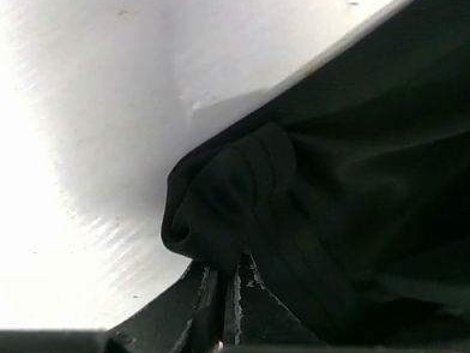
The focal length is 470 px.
what is distance of the black cloth at <429, 195> to the camera
Report lengths in centimetres. Round it. Write numbers in words. Seventeen centimetres
Is my end effector aligned on the black cloth at <429, 195> inside 5 centimetres? Yes or no? No
